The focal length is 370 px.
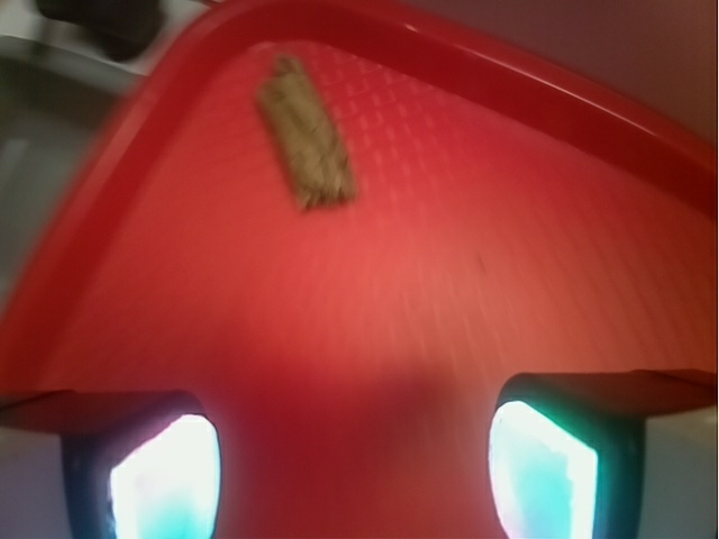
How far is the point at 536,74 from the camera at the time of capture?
14.3 cm

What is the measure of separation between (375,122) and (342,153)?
0.073ft

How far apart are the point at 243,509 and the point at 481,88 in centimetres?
19.3

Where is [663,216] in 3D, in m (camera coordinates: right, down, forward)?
(0.141, -0.026, 0.151)

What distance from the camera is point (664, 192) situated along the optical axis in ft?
0.498

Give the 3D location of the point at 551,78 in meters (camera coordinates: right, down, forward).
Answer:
(0.085, -0.080, 0.144)

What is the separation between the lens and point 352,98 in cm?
16.0

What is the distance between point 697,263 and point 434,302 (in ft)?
0.396

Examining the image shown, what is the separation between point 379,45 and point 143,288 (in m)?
0.142

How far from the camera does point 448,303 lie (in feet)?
0.475

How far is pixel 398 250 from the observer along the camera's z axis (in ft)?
0.487

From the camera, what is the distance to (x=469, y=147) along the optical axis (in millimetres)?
156

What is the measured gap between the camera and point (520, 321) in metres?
0.143

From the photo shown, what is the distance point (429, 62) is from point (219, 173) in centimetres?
10.1

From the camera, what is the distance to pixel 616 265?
0.147 meters

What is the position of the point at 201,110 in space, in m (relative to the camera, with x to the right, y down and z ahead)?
(-0.061, -0.071, 0.158)

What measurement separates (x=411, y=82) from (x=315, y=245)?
86mm

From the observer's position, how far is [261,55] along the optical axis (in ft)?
0.535
